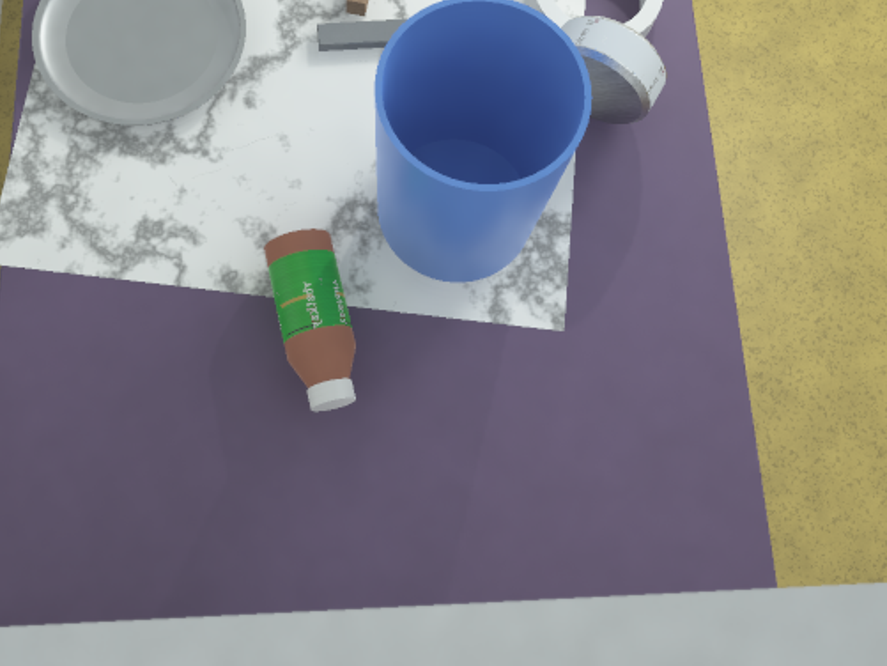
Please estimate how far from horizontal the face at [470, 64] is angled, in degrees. 88°.
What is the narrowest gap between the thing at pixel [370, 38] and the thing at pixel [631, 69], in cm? 10.0 cm.
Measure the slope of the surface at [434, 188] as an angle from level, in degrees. 89°.
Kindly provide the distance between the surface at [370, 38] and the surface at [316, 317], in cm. 23.4 cm.
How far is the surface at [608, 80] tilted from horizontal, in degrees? 90°.
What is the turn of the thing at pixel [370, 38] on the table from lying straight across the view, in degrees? 6°.
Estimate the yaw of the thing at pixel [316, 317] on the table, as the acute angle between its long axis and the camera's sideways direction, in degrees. 76°.
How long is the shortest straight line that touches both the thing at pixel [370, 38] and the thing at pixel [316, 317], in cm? 15.6 cm.
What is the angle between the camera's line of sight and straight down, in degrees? 15°.
